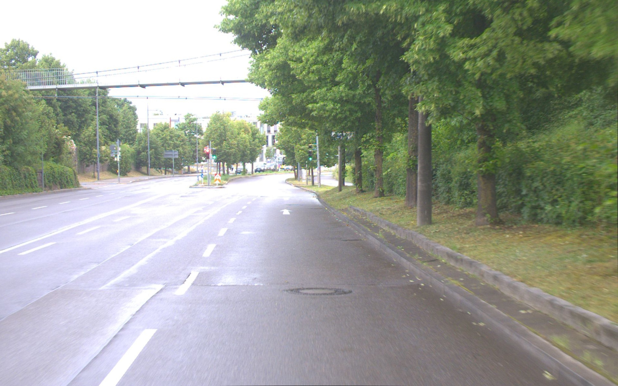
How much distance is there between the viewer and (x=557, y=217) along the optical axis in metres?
17.4

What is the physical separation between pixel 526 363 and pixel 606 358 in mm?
795

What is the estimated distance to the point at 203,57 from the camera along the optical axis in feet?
221

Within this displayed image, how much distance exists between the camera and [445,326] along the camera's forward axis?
10.9 meters

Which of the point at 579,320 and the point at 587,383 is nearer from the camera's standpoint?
the point at 587,383

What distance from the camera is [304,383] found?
7.94 m

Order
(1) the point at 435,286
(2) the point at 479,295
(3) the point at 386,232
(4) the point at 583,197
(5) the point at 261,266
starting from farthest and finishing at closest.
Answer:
(3) the point at 386,232 > (5) the point at 261,266 > (4) the point at 583,197 > (1) the point at 435,286 > (2) the point at 479,295

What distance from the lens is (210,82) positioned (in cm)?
7018

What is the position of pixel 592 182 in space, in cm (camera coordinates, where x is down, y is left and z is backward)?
(-9, -407, -1572)

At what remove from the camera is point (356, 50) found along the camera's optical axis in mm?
31521

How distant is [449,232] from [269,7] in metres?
11.1

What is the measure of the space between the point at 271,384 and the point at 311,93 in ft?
129

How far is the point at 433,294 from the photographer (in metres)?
13.6

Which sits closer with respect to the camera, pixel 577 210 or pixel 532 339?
pixel 532 339

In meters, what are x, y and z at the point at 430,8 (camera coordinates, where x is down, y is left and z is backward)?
(-2.80, -1.92, -17.17)

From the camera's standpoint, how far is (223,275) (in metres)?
15.9

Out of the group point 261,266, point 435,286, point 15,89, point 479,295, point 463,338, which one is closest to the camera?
point 463,338

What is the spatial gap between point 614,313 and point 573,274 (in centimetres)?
288

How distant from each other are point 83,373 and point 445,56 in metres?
9.92

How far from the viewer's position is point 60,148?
7693 centimetres

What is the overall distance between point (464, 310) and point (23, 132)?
158ft

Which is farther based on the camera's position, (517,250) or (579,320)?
(517,250)

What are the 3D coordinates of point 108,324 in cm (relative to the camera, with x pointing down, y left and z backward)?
(133, 196, -1089)
